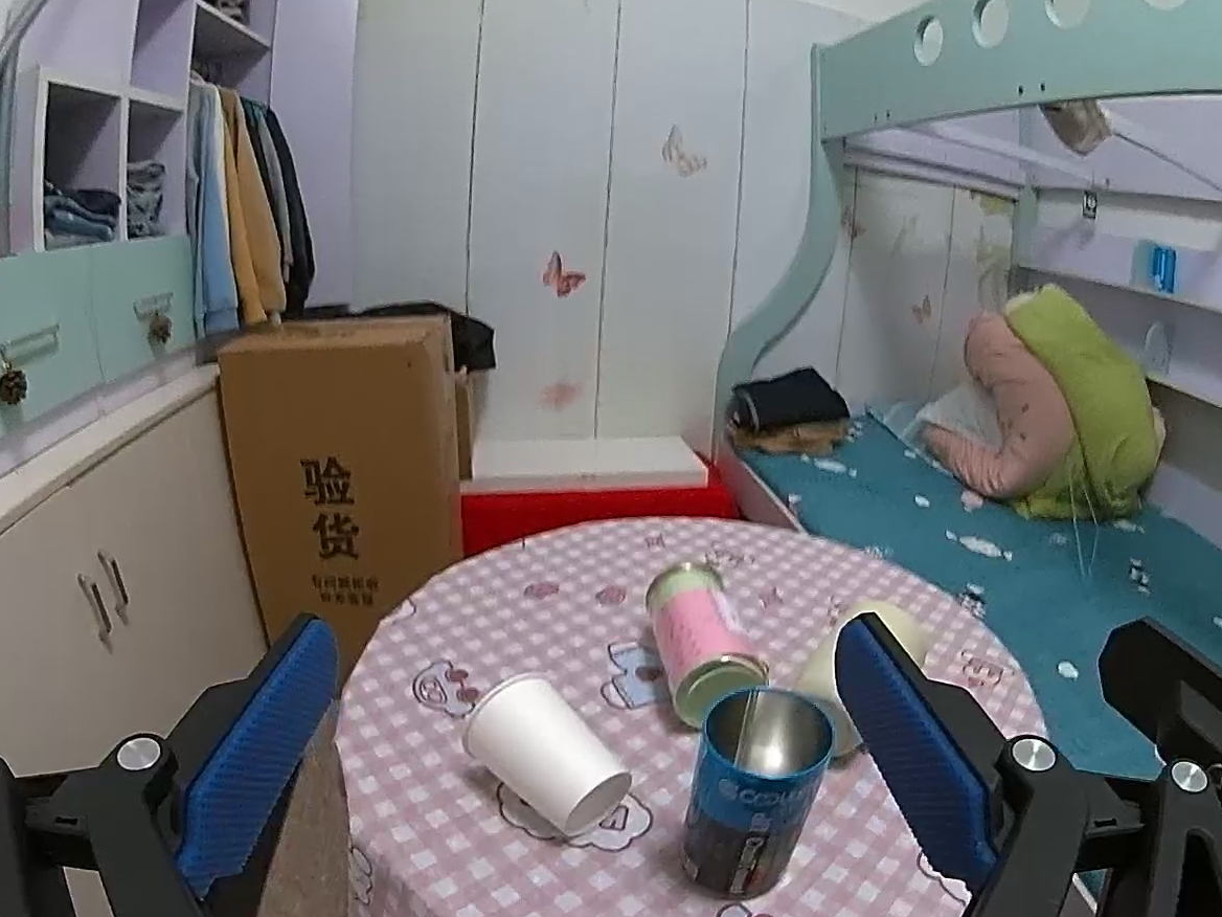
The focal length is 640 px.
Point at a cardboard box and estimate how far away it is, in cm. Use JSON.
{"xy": [344, 487], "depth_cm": 117.8}
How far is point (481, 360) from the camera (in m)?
1.682
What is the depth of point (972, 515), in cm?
135.6
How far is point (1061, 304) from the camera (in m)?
1.401
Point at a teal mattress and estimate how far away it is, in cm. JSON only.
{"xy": [1003, 539], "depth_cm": 124.0}
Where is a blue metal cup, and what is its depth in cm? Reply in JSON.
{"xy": [750, 790], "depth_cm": 24.8}
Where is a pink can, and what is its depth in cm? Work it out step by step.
Location: (698, 642)
Endpoints: (659, 662), (734, 619)
Apparent span = sqrt((734 - 659)**2 + (662 - 619)**2) = 86 px
Real span ~ 6.0 cm
Depth = focal length * real span / apparent span = 640 * 6.0 / 86 = 44.7 cm
